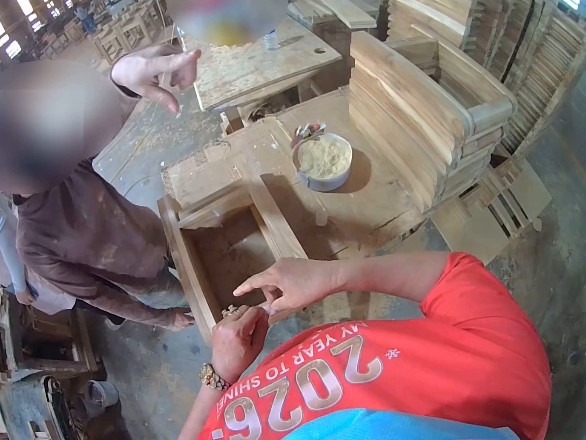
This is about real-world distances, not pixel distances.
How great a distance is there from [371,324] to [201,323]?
416mm

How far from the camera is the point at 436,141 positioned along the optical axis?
0.559 metres

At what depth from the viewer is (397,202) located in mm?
771

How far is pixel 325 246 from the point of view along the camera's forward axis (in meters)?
0.738

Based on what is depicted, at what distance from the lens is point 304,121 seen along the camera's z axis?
37.40 inches

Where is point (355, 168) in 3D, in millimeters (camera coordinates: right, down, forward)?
(202, -164, 816)

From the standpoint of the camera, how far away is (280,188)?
83.2cm

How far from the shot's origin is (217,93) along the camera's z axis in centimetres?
96.5

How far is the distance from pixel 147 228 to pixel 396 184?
790mm

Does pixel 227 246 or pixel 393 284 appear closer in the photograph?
pixel 393 284

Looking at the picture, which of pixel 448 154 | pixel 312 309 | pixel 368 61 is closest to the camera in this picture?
pixel 448 154

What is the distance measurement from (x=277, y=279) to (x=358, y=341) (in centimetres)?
13.9

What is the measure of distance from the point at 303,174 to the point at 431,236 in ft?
3.685

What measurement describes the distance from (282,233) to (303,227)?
152 mm

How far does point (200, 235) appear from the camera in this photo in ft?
2.440

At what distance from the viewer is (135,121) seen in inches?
82.62

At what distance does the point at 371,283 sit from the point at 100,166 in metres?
2.504

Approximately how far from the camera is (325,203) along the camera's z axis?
78.5 centimetres

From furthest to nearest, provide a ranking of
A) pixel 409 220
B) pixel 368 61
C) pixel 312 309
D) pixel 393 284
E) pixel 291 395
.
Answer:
pixel 312 309
pixel 409 220
pixel 368 61
pixel 393 284
pixel 291 395

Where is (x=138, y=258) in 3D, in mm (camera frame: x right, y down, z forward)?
(-452, 116, 670)

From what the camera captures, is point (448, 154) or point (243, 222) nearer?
point (448, 154)

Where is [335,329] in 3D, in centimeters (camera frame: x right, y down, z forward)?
(5.5, 14.1, 31.5)

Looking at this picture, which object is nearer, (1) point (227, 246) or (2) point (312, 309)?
(1) point (227, 246)
